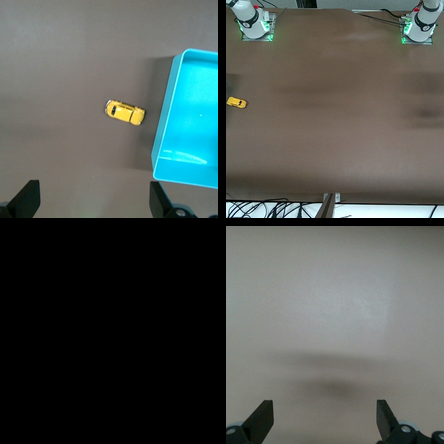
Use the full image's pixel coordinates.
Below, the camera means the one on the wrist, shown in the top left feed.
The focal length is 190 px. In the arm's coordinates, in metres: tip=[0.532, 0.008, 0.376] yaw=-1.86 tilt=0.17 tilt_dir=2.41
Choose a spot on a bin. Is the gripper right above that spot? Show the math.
Bin: pixel (163, 130)
Going straight down, the gripper lands at: (113, 104)
Error right in the picture ≈ 0.112 m
Error up in the picture ≈ -0.040 m
Picture right, in the arm's axes = (cos(yaw), sin(yaw)) = (cos(-1.86), sin(-1.86)) = (-0.285, -0.958)
Picture up, in the arm's axes = (-sin(yaw), cos(yaw)) = (0.958, -0.285)
Move = error right * picture right + error up * picture up = 0.112 * (-0.285, -0.958) + (-0.040) * (0.958, -0.285) = (-0.070, -0.096) m
Goal = tip + move = (0.532, 0.008) + (-0.070, -0.096) = (0.462, -0.088) m
Distance to move = sqrt((-0.070)^2 + (-0.096)^2) = 0.119 m
Lined up (within 0.02 m)? 0.119 >= 0.02, so no
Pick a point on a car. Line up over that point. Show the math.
Car: pixel (125, 111)
Going straight down, the gripper lands at: (113, 104)
Error right in the picture ≈ 0.032 m
Error up in the picture ≈ -0.019 m
Picture right, in the arm's axes = (cos(yaw), sin(yaw)) = (cos(-1.86), sin(-1.86)) = (-0.285, -0.958)
Picture up, in the arm's axes = (-sin(yaw), cos(yaw)) = (0.958, -0.285)
Move = error right * picture right + error up * picture up = 0.032 * (-0.285, -0.958) + (-0.019) * (0.958, -0.285) = (-0.027, -0.025) m
Goal = tip + move = (0.532, 0.008) + (-0.027, -0.025) = (0.505, -0.017) m
Distance to move = sqrt((-0.027)^2 + (-0.025)^2) = 0.037 m
Already lined up (within 0.02 m)? 0.037 >= 0.02, so no
